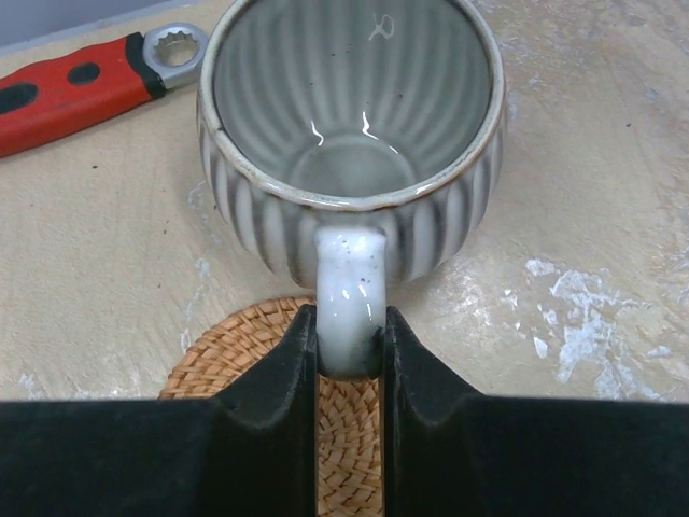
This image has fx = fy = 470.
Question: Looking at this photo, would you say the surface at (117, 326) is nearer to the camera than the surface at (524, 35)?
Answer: yes

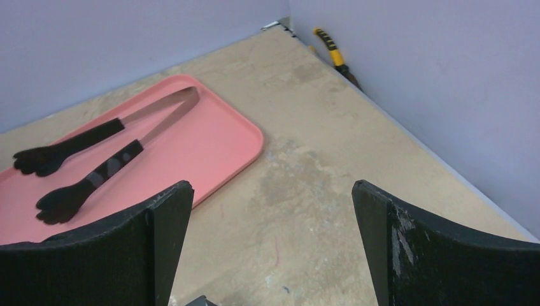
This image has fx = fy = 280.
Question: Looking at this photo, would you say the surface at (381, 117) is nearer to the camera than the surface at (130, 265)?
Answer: no

